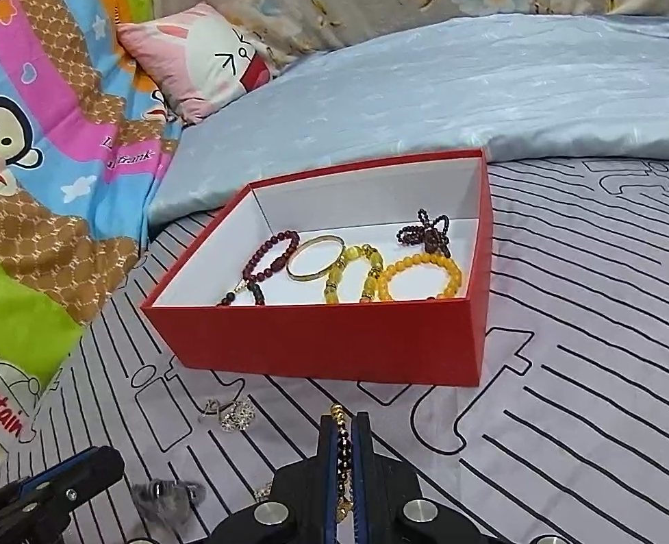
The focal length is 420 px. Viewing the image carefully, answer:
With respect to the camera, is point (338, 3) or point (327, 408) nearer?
point (327, 408)

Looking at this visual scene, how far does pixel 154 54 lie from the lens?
2.907ft

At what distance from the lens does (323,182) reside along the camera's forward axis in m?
0.39

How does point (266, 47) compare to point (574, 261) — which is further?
point (266, 47)

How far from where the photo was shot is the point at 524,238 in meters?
0.31

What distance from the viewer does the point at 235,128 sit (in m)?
0.75

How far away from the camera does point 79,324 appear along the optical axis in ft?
1.61

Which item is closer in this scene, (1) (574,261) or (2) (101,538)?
(2) (101,538)

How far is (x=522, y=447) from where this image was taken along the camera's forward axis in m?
0.19

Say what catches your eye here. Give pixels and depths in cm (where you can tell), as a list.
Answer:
- silver watch (165, 498): 21.7 cm
- red box (329, 337): 23.5 cm
- pink pillow (206, 56): 94.5 cm
- gold bead bracelet (341, 453)
- pale blue quilt (548, 90): 49.5 cm

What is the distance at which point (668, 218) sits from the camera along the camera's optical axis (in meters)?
0.28

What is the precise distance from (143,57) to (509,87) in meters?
0.85

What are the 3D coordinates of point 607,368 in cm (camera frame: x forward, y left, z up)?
(20.1, -15.6, -5.0)

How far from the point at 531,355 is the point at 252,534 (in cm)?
20.8

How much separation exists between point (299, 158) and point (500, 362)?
1.180 feet

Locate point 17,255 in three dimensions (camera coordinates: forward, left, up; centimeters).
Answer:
(44.3, 41.4, 3.7)

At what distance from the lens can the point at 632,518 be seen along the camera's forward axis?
0.13 metres

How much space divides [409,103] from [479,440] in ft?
1.65
